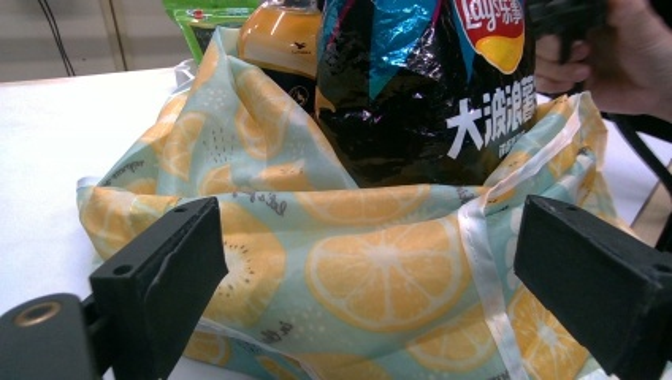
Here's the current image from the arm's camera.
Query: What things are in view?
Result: fruit-print bag, black Lay's bag, bottled drink, green package, white table, a hand, gripper jaws
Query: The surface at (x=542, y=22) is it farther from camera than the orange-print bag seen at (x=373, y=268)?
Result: yes
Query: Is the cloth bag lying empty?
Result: no
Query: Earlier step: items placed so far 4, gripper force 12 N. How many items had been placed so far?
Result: 4 items
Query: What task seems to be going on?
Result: packing items into a bag
